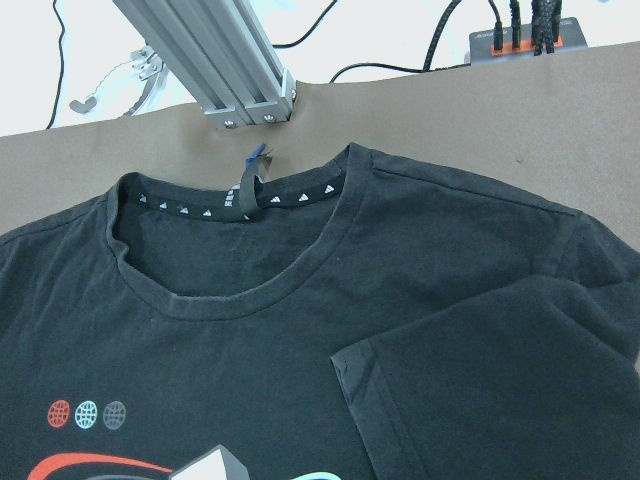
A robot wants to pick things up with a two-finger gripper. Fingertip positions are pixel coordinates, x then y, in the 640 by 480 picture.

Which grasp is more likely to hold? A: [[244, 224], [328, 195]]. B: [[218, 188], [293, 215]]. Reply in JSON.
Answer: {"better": "B", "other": "slips"}

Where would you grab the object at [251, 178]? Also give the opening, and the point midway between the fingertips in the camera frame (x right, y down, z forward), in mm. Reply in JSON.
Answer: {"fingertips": [[225, 213], [276, 173]], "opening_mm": 46, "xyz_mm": [-50, -32, 329]}

